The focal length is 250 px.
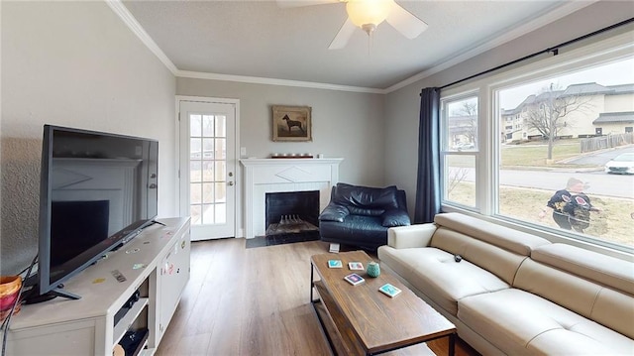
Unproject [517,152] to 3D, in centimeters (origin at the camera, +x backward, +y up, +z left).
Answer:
(-256, 26, -203)

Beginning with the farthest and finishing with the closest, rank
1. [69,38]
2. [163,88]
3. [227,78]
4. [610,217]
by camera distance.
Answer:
1. [227,78]
2. [163,88]
3. [610,217]
4. [69,38]

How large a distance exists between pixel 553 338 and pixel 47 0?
313 cm

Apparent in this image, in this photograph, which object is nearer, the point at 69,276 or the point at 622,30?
the point at 69,276

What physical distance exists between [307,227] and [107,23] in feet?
11.3

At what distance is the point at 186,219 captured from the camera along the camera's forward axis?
234 cm

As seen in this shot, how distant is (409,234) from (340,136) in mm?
2369

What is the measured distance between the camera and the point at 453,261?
2.18 m

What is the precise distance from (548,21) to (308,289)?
10.4ft

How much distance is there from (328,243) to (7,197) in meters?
3.06

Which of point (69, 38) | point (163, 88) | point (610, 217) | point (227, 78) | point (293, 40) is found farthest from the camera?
point (227, 78)

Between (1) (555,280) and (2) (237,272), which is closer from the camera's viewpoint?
(1) (555,280)

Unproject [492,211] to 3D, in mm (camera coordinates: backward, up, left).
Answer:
(-2770, -369, -1927)

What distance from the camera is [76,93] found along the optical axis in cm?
162

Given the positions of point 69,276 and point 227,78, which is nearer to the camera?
point 69,276

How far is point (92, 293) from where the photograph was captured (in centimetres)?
111

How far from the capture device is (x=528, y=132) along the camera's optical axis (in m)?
2.46

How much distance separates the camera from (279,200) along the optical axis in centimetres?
423

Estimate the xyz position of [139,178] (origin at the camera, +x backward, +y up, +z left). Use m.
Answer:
(-1.85, 0.00, 1.30)

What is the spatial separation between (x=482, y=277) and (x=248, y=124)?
346 cm

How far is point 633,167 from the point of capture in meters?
1.79

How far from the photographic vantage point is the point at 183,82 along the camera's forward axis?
143 inches

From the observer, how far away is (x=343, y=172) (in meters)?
4.50
